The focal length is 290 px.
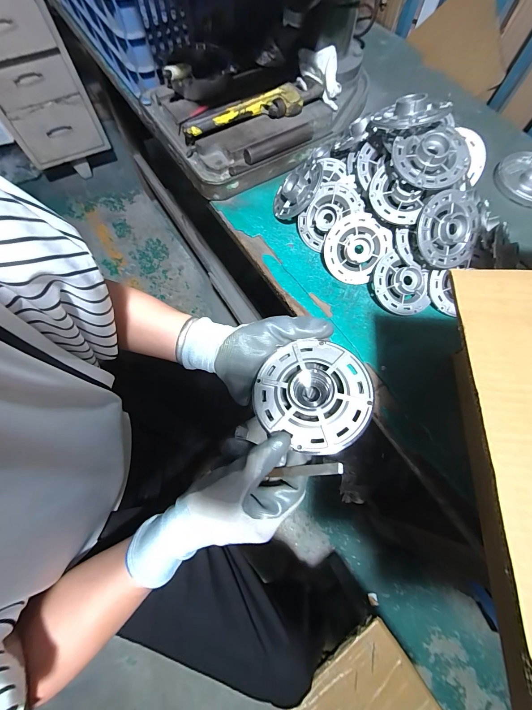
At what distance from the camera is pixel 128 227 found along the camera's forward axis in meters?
1.448

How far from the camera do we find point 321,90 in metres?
0.587

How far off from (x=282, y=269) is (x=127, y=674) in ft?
3.914

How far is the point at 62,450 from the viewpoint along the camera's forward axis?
255mm

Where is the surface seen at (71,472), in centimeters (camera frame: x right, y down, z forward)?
(-17.7, 10.7, 26.4)

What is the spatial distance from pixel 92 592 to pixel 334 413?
0.254m

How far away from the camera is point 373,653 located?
548mm

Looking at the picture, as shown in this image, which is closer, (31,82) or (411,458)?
(411,458)

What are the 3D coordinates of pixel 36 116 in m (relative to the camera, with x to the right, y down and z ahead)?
(-0.955, -0.990, 1.200)

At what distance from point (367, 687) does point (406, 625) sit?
0.546 metres

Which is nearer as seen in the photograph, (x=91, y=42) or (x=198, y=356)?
(x=198, y=356)

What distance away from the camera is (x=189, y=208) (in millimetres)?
1600

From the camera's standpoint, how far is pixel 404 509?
2.369ft

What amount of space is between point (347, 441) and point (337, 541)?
3.118 ft

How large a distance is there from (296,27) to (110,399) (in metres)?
0.839

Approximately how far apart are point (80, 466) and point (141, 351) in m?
0.132

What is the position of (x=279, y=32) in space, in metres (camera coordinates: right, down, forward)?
(0.029, -0.716, 0.644)

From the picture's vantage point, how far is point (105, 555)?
0.899ft

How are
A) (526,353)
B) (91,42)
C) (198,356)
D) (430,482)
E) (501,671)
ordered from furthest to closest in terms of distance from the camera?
(501,671)
(91,42)
(430,482)
(198,356)
(526,353)

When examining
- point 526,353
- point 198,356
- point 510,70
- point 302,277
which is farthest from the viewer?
point 510,70

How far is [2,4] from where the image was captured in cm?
94.1

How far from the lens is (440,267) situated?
18.12 inches

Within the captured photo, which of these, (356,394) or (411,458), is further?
(411,458)
